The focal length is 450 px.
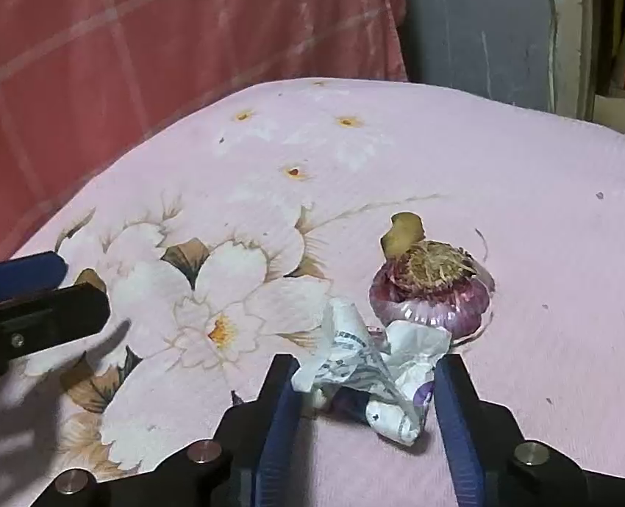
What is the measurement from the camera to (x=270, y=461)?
82mm

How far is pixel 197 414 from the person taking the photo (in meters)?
0.125

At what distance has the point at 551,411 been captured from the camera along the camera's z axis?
10.4 cm

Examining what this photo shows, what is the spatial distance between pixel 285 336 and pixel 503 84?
60.2 centimetres

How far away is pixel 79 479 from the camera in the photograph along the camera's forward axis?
6.9 centimetres

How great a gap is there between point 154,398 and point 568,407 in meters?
0.123

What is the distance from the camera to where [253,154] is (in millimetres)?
240

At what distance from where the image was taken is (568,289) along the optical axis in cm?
13.4

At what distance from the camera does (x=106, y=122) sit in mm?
307

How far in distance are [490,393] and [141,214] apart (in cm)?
18.3

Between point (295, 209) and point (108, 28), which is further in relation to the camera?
point (108, 28)

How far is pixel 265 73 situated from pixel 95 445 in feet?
1.225

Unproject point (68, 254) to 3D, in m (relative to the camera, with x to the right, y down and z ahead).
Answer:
(-0.128, 0.001, 0.211)

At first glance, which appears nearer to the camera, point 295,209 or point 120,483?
point 120,483

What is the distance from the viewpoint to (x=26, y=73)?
0.787ft

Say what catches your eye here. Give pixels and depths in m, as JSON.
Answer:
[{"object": "pink checked towel", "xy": [108, 1], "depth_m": 0.265}, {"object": "pink flowered cloth", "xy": [622, 289], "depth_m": 0.126}]

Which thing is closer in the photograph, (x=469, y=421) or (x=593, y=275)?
(x=469, y=421)

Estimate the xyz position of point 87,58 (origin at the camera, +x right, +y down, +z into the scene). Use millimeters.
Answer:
(-164, -137, 273)
